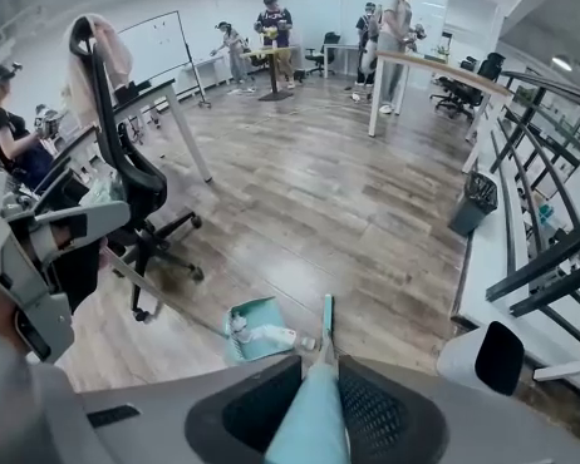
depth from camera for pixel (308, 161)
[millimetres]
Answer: 1454 millimetres
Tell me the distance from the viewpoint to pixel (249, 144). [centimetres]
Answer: 177.0 centimetres
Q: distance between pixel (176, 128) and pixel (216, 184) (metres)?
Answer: 2.115 metres
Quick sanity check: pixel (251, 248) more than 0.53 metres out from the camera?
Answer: Yep
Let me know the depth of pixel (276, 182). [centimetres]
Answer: 133.4 centimetres
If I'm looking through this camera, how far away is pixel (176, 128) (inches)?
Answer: 104.8 inches
